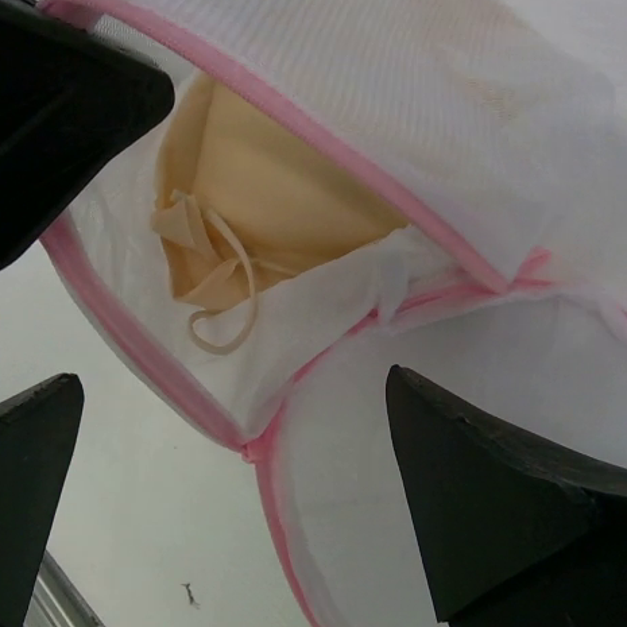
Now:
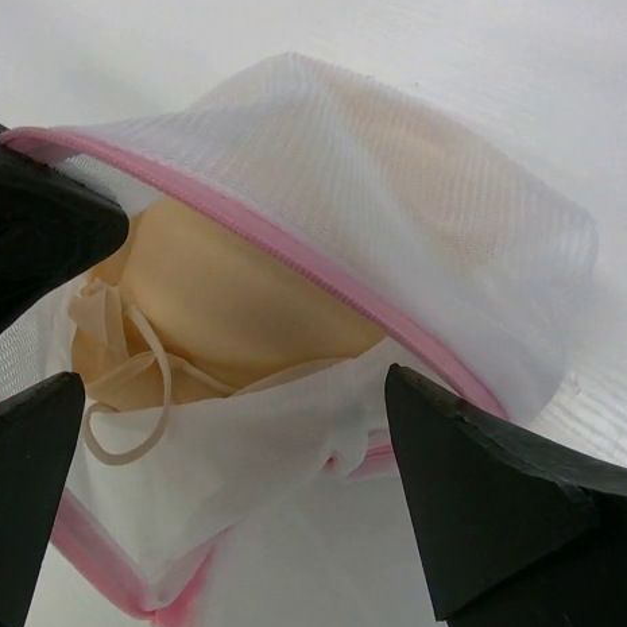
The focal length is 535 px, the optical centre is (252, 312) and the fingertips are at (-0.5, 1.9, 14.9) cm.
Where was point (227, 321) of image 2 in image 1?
[287, 212]
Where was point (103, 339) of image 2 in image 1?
[191, 244]
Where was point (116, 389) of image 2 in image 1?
[212, 292]
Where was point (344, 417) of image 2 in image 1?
[383, 281]
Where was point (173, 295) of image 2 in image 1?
[241, 193]
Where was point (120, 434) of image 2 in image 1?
[222, 330]
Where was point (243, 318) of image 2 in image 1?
[300, 208]
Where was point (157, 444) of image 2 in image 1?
[249, 334]
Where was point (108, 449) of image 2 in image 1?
[214, 343]
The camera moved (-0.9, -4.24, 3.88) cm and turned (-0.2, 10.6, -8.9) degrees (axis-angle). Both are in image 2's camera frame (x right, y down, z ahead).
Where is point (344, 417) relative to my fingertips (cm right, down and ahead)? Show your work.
Same point in image 1: (383, 281)
Lens distortion: small
Corrected for the turn = (383, 281) rotated by (0.2, -10.6, 8.9) degrees = (285, 293)
Disparity in y = 293 − 417 = -124 px
Pixels from centre = 293 − 312 = -19 px
Depth = (focal length × move down − pixels from centre × move ahead) / disparity = (535 × (-4.24) − (-19) × 3.88) / (-124) = (-2268.4 − (-73.72)) / (-124) = -2194.68 / (-124) = 17.7 cm
Right of the camera = (x − centre x) × depth / focal length = (344 − 252) × 17.7 / 535 = 3.0 cm
Down from the camera = (y − centre y) × depth / focal length = (417 − 312) × 17.7 / 535 = 3.5 cm
Offset = (right, down, depth) − fingertips = (3.0, 3.5, 17.7) − (-0.5, 1.9, 14.9) = (3.5, 1.6, 2.8) cm
Between the fingers? no
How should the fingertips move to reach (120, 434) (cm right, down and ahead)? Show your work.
Same point in image 1: (222, 330)
Lens distortion: small
Corrected for the turn = (222, 330) rotated by (0.2, -10.6, 8.9) degrees = (119, 316)
Disparity in y = 316 − 434 = -118 px
Pixels from centre = 316 − 312 = 4 px
Depth = (focal length × move down − pixels from centre × move ahead) / disparity = (535 × (-4.24) − 4 × 3.88) / (-118) = (-2268.4 − 15.52) / (-118) = -2283.92 / (-118) = 19.4 cm
Right of the camera = (x − centre x) × depth / focal length = (120 − 252) × 19.4 / 535 = -4.8 cm
Down from the camera = (y − centre y) × depth / focal length = (434 − 312) × 19.4 / 535 = 4.4 cm
Offset = (right, down, depth) − fingertips = (-4.8, 4.4, 19.4) − (-0.5, 1.9, 14.9) = (-4.3, 2.5, 4.5) cm
Between the fingers? no
